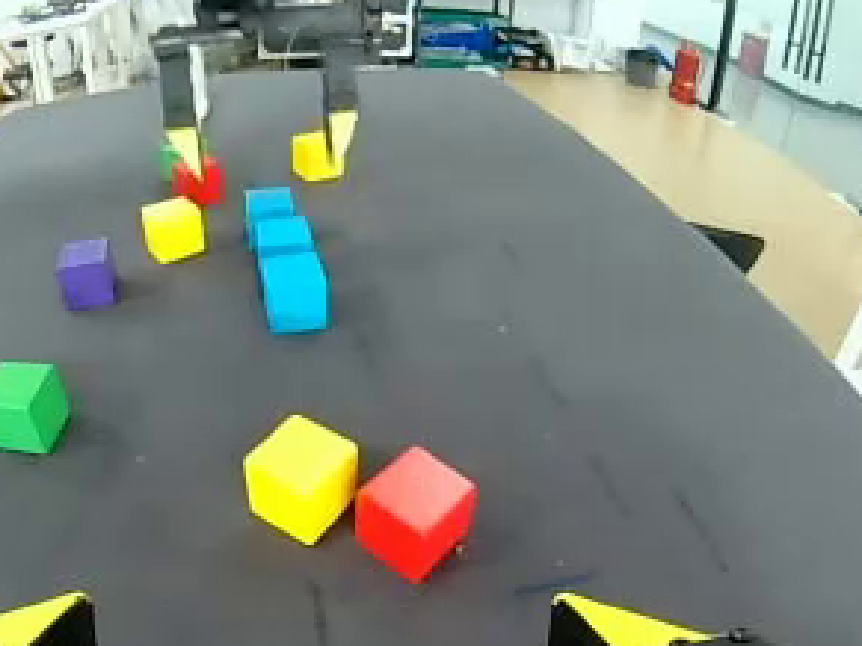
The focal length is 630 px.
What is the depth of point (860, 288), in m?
1.973
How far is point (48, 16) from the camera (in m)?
1.951
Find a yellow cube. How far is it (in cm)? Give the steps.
Location: (303, 472)
Edges: (270, 524), (328, 431)
Apparent size = √((328 - 270)² + (524 - 431)²) = 110 px
True size ≈ 4.1 cm
Depth = focal length · true size / apparent size = 630 · 4.1 / 110 = 23.5 cm
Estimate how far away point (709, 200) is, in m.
2.492
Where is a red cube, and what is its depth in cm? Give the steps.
Location: (416, 508)
Edges: (380, 559), (445, 467)
Apparent size = √((445 - 380)² + (559 - 467)²) = 113 px
True size ≈ 4.0 cm
Depth = focal length · true size / apparent size = 630 · 4.0 / 113 = 22.3 cm
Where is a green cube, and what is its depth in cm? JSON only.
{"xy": [19, 404], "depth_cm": 24.0}
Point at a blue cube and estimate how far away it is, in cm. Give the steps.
Location: (288, 274)
Edges: (289, 252), (301, 331)
Apparent size = √((301 - 289)² + (331 - 252)²) = 80 px
True size ≈ 4.2 cm
Depth = focal length · true size / apparent size = 630 · 4.2 / 80 = 33.1 cm
